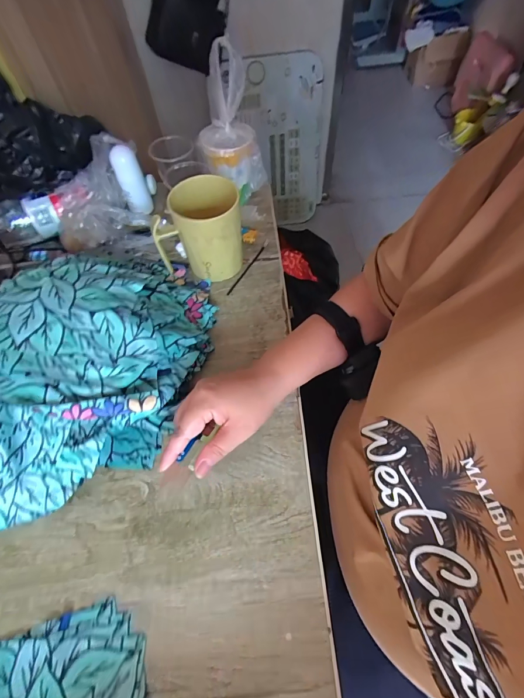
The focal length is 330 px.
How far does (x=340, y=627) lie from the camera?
0.350m

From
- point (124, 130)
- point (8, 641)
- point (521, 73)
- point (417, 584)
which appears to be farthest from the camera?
point (521, 73)

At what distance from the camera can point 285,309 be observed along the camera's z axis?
434mm

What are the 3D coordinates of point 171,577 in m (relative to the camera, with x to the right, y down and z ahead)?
(-0.079, 0.200, 0.294)

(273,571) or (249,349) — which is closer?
(273,571)

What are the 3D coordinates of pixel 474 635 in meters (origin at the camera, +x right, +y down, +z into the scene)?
(0.109, 0.146, 0.171)

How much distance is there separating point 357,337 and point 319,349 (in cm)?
4.6

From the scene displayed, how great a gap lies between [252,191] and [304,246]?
1.633ft

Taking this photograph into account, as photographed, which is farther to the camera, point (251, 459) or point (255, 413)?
point (251, 459)

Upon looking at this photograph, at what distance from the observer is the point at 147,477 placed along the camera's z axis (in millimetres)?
338

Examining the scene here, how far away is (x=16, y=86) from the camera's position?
0.453m

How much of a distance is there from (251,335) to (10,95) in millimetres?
456

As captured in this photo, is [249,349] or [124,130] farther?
[124,130]

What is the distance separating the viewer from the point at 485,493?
194 millimetres

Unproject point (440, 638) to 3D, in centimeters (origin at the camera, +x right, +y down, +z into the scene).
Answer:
(9.9, 16.0, 18.6)

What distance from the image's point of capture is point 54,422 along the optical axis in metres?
0.306

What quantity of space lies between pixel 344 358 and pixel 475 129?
2.059 m

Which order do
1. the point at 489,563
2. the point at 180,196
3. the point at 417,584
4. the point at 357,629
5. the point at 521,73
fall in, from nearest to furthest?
1. the point at 489,563
2. the point at 417,584
3. the point at 357,629
4. the point at 180,196
5. the point at 521,73

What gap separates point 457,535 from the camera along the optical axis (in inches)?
7.85

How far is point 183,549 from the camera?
0.304 meters

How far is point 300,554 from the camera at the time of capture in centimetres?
30.1

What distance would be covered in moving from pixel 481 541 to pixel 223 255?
1.216 ft

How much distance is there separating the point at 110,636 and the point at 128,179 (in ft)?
1.739
